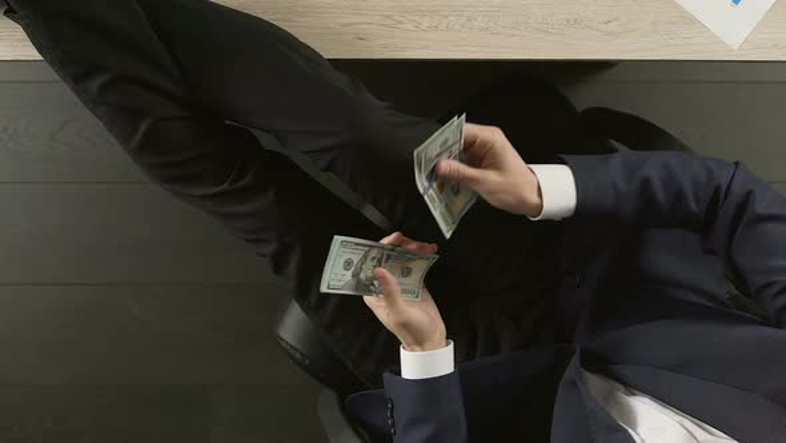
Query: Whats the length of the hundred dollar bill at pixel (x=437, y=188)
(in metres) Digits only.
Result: 0.14
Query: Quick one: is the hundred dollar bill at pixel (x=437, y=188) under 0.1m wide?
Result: Yes
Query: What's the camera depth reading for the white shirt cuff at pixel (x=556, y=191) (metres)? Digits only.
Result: 1.28
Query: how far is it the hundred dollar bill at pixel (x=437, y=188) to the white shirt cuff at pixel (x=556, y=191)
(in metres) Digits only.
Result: 0.16
